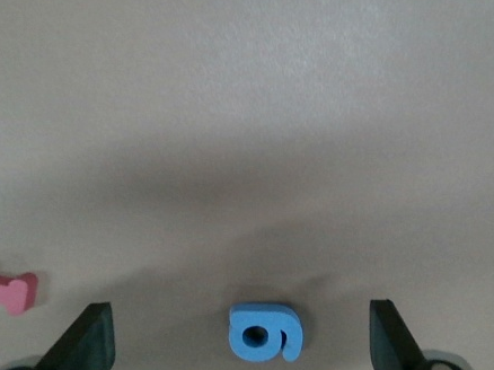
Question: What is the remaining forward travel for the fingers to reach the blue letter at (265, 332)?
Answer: Roughly 3.2 cm.

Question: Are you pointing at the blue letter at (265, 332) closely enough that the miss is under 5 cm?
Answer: Yes.

